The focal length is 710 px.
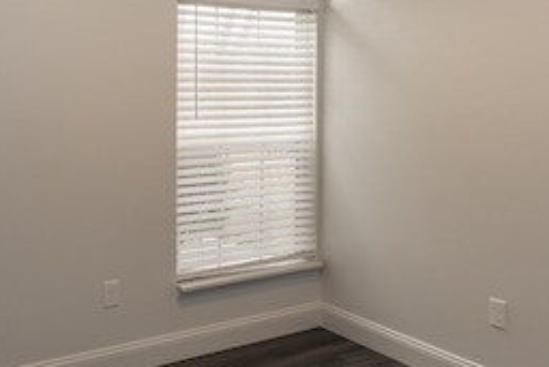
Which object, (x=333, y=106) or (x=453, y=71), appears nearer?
(x=453, y=71)

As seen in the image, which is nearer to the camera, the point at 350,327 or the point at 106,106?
the point at 106,106

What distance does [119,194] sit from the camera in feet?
11.7

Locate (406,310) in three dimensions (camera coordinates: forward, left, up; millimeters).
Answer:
(3898, -700, -671)

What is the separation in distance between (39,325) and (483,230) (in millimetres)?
2178

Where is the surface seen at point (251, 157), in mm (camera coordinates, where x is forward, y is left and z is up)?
(4088, 135, 154)

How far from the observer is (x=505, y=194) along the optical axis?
336cm

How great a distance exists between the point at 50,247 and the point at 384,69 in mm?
1997

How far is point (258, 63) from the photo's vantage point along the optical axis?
4.06 metres

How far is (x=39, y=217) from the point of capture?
3.33 metres

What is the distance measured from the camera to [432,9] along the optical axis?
3601mm

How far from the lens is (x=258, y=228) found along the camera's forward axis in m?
4.16

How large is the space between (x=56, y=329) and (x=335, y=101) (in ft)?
6.63

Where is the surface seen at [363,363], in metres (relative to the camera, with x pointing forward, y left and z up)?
(3.90, -0.47, -0.96)

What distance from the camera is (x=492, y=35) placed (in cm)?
334

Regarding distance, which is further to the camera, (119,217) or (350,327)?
(350,327)

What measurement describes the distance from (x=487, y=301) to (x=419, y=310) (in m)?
0.44

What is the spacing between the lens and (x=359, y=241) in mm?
4148

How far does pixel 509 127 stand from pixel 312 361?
1611 mm

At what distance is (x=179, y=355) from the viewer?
12.7 ft

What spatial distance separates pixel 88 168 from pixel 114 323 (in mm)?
813
